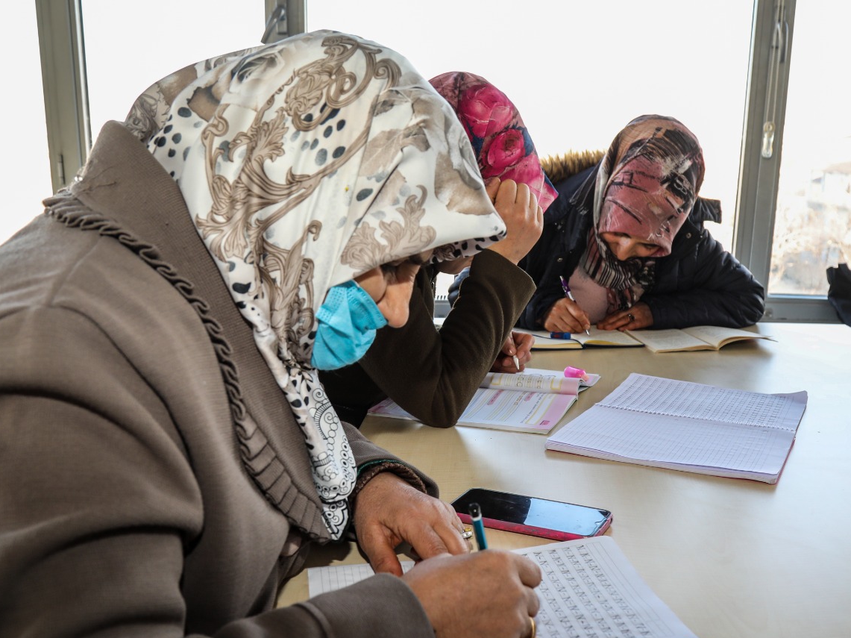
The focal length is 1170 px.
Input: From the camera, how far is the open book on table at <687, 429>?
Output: ~108.0 cm
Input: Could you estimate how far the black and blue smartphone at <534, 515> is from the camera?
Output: ~88.2 cm
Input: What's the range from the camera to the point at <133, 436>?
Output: ~59.9 cm
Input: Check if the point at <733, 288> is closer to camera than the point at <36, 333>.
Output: nope
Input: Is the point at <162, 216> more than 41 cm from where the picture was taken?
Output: yep
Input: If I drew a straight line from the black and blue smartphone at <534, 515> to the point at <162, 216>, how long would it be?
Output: ~35.6 cm
